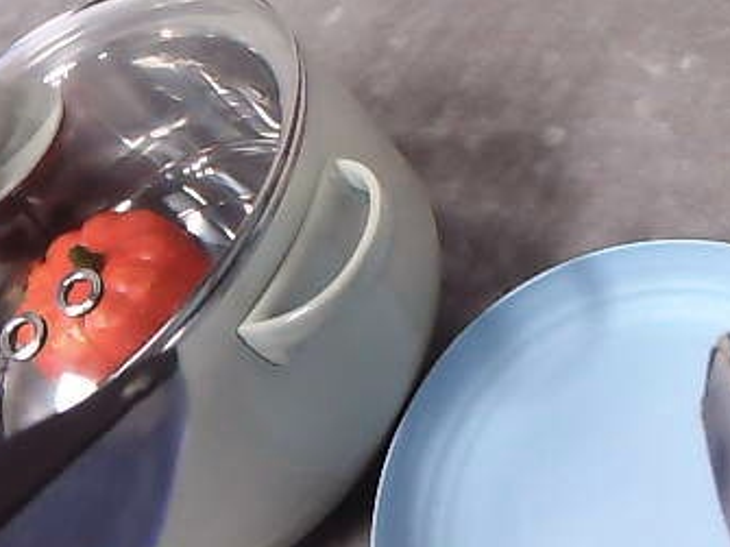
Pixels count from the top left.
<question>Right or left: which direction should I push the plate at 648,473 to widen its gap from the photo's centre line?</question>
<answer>Right.</answer>
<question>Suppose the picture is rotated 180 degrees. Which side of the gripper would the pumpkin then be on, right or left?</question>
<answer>Right.</answer>
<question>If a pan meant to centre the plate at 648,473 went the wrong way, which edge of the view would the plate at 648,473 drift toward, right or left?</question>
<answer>Right.</answer>
